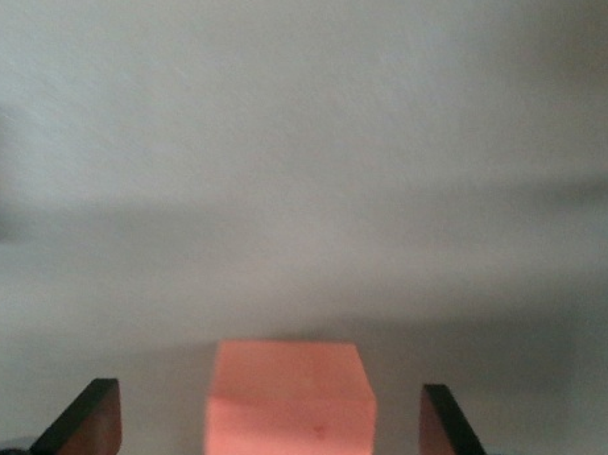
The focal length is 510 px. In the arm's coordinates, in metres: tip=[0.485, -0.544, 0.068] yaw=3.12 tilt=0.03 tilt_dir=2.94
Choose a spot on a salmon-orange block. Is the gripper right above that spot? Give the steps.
Salmon-orange block: at (288, 435)
Going straight down, the gripper lands at: (273, 383)
Offset right in the image: about 0.005 m
Offset up in the image: about -0.016 m
Image right, in the arm's axes = (cos(yaw), sin(yaw)) = (cos(3.12), sin(3.12)) = (-1.000, 0.022)
Image up, in the arm's axes = (-sin(yaw), cos(yaw)) = (-0.022, -1.000)
Move = offset right * image right + offset up * image up = 0.005 * (-1.000, 0.022) + (-0.016) * (-0.022, -1.000) = (-0.005, 0.016) m
Target = tip + move = (0.485, -0.544) + (-0.005, 0.016) = (0.480, -0.528) m
Length of the move = sqrt((-0.005)^2 + 0.016^2) = 0.017 m
Lined up (within 0.02 m)? 0.017 < 0.02, so yes
